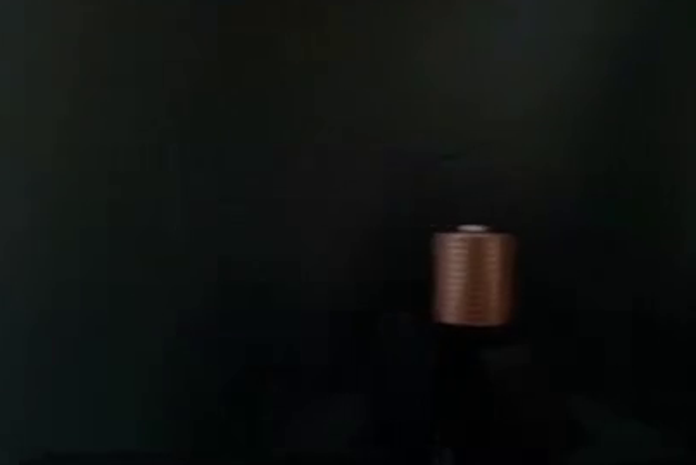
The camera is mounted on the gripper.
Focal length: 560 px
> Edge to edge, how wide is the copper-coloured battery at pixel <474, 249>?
1.4cm
